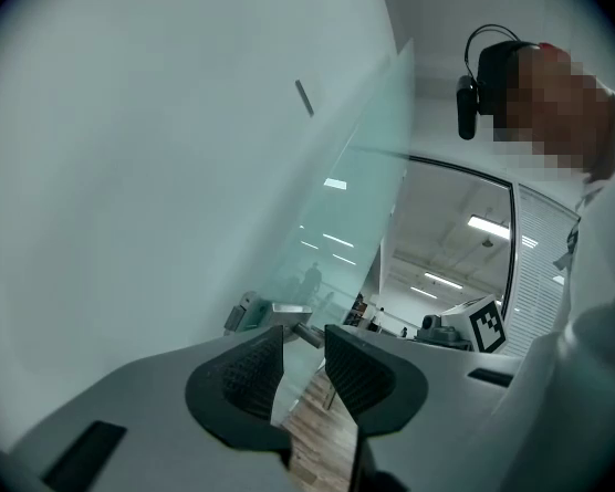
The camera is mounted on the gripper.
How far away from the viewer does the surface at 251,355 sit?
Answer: 69 millimetres
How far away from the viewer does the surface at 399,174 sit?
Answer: 979 millimetres
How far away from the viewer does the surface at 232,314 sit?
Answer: 168 millimetres
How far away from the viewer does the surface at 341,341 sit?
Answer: 81 millimetres
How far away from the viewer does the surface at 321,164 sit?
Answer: 406 millimetres
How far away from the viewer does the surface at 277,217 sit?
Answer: 350 millimetres
